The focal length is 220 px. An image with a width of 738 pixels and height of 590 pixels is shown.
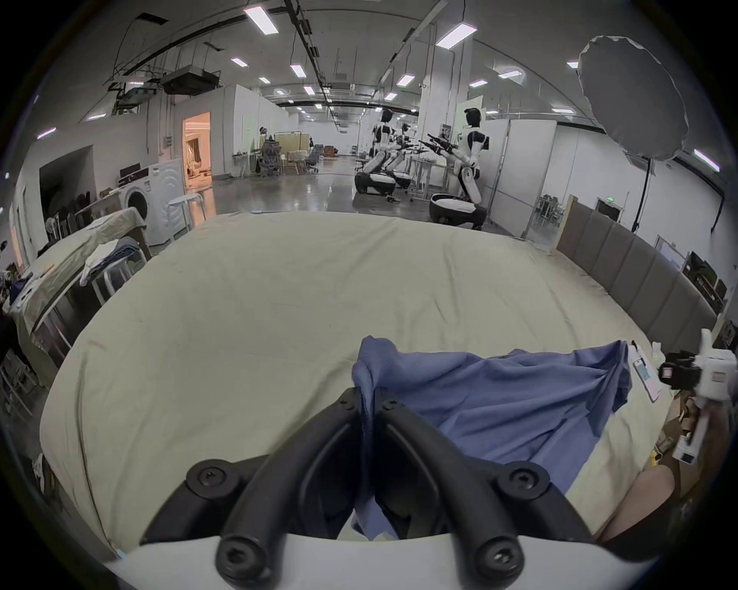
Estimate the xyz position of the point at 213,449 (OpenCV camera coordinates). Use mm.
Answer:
(-177, 176, 164)

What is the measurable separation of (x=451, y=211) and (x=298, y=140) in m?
6.452

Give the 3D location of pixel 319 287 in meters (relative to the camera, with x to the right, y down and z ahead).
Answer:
(-0.102, -0.018, 0.443)

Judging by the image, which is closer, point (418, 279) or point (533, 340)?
point (533, 340)

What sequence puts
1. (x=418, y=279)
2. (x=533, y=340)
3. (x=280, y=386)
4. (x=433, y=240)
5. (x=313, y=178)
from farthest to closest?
(x=313, y=178) > (x=433, y=240) > (x=418, y=279) > (x=533, y=340) > (x=280, y=386)

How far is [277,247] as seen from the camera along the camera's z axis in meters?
0.583

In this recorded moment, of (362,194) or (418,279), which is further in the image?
(362,194)

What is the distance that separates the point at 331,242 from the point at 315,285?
235 mm

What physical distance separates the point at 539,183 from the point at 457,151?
3.883 ft

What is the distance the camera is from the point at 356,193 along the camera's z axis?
3.701 meters

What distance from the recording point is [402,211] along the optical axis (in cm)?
290.9

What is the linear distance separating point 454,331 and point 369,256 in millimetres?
306

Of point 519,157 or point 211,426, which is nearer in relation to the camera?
point 211,426

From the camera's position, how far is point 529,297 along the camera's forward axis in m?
0.510

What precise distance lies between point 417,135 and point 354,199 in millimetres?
3452

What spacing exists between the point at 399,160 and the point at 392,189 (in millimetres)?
1462

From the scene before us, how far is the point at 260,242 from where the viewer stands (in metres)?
0.604

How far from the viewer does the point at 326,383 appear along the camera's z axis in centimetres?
26.6

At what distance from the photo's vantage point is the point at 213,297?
37.8cm

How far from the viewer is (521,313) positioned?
1.455 ft

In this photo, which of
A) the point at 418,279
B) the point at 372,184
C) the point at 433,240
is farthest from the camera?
the point at 372,184

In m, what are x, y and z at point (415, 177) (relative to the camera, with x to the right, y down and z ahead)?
(1.071, -2.755, 4.536)

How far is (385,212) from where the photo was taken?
2.777 meters
